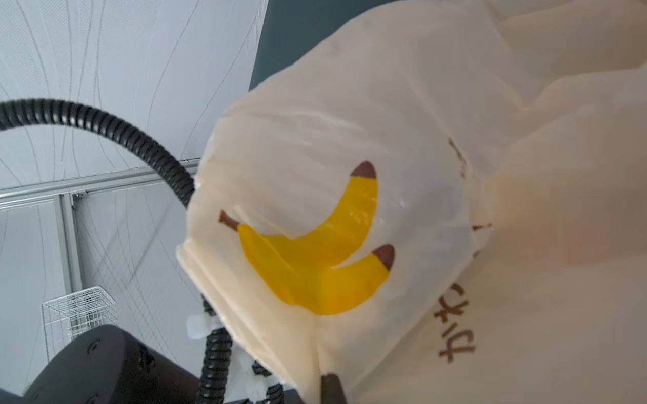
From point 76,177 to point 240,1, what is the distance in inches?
22.06

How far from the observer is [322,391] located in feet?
0.28

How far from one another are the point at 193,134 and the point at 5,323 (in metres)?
0.51

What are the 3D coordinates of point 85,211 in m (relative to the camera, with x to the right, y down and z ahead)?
(-0.560, 0.021, 0.789)

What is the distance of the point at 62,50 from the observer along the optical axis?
0.51 m

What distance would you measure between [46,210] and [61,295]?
0.622 feet

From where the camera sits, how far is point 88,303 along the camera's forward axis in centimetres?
70.2

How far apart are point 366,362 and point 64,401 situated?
0.404ft

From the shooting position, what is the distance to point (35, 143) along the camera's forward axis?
0.65 metres

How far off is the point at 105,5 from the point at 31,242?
0.52 m

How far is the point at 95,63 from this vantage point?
1.794 feet

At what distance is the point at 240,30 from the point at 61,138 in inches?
16.23

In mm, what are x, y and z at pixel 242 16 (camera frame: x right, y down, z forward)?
(-139, -298, 583)

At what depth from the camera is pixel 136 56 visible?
22.33 inches

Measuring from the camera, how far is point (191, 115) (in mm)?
752

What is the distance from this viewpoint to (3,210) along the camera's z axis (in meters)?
0.72

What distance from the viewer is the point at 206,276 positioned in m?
0.10

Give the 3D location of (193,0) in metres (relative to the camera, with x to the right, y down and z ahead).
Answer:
(-0.202, -0.292, 0.522)
